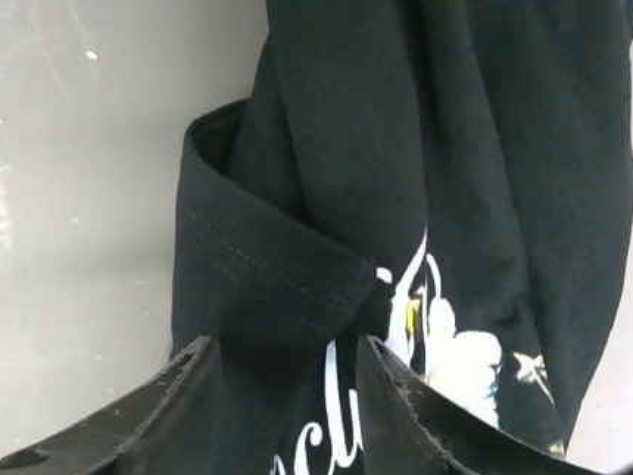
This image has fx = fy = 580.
**Question:** The black t-shirt at (274, 268) vs the spot at pixel (127, 300), which is nearer the lens? Answer in JSON.
**Answer:** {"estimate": "black t-shirt at (274, 268)"}

**Question:** The spot at pixel (122, 330) vs the spot at pixel (9, 49), which is nearer the lens? Answer in JSON.
**Answer:** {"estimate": "spot at pixel (9, 49)"}

**Question:** The spot at pixel (552, 94) vs the spot at pixel (130, 461), which is nearer the lens? Answer in JSON.
**Answer:** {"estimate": "spot at pixel (130, 461)"}

**Question:** The spot at pixel (576, 252) vs the spot at pixel (292, 96), which is nearer the lens? Answer in JSON.
**Answer:** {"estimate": "spot at pixel (292, 96)"}

**Question:** Distance from the spot at pixel (9, 49) to the black t-shirt at (274, 268), in mm? No need to be exact. Answer in JSON.
**Answer:** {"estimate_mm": 89}

**Question:** how far away is the spot at pixel (122, 330) from the spot at pixel (127, 300)
I need it in mm. No need to be exact. Answer in JSON.
**Answer:** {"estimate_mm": 11}

